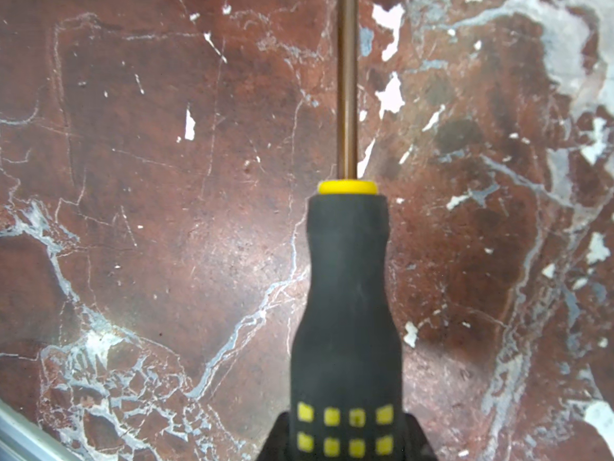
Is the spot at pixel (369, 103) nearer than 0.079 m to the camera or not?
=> no
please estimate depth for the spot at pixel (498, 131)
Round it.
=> about 0.11 m
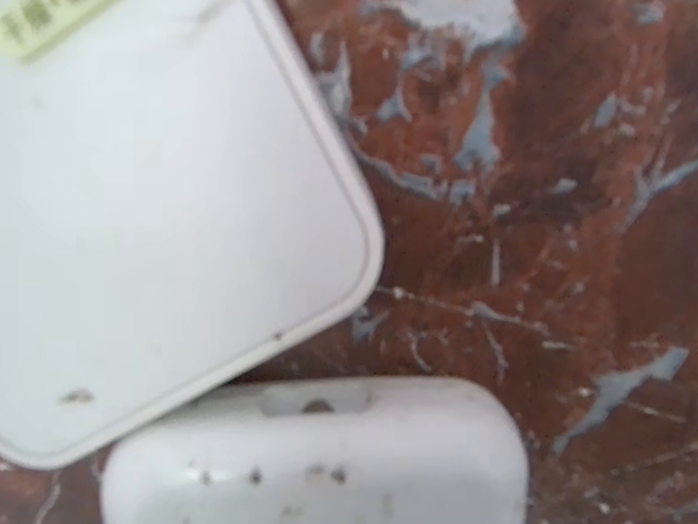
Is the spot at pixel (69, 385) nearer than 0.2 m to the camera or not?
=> yes
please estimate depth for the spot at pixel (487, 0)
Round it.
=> about 0.07 m
